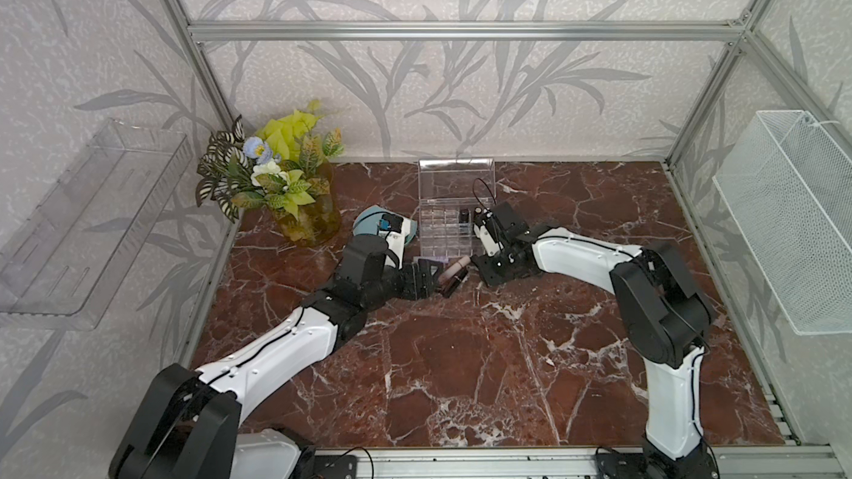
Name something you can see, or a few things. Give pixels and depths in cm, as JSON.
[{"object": "artificial flowers in yellow vase", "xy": [282, 166], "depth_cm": 90.3}]
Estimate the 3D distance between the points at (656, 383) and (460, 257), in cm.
50.3
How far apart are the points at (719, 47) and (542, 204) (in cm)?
53.2
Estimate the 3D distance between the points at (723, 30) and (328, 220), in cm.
97.1
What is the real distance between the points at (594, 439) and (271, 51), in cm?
103.1
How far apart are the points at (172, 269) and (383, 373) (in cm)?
50.1
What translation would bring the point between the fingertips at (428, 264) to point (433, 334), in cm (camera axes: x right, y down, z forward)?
0.8, 15.2, 6.2
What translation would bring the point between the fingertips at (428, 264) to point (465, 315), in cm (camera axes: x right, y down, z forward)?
7.6, 12.0, 8.8
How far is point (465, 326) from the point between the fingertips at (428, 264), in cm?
17.4
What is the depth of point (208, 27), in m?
0.951
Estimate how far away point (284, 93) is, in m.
1.111
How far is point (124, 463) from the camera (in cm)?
42.8
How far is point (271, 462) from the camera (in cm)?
58.5
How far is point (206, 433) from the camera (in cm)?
41.6
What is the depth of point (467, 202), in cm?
104.2
